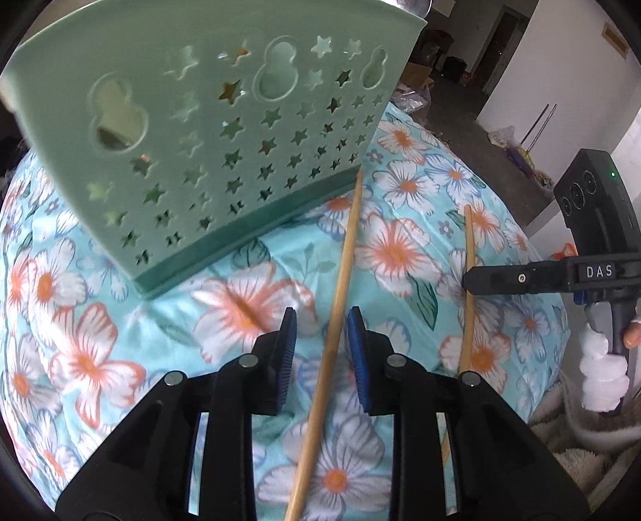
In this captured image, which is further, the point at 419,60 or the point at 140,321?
the point at 419,60

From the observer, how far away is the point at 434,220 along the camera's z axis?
0.193 metres

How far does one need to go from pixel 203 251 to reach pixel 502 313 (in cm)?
22.5

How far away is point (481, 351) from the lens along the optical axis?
0.463 feet

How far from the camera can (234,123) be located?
81 mm

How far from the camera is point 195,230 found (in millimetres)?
116

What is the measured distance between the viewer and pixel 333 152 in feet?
0.478

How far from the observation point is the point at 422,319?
0.481 ft

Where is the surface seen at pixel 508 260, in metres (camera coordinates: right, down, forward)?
(0.186, 0.002, 0.194)

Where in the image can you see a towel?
[584, 454]

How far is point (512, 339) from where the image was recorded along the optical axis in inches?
5.88

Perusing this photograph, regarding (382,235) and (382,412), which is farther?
(382,235)

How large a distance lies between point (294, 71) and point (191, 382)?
120 mm

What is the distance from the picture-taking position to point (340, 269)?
0.477 ft

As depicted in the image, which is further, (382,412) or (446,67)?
(446,67)

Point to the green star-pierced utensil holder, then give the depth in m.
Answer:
(224,130), 0.081 m

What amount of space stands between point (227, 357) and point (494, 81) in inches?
201.91

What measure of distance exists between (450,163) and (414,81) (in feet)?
3.510

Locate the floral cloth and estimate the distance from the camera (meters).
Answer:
(402, 247), 0.172 meters

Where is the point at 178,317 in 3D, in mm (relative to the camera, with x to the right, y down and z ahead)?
(-74, 30, 112)
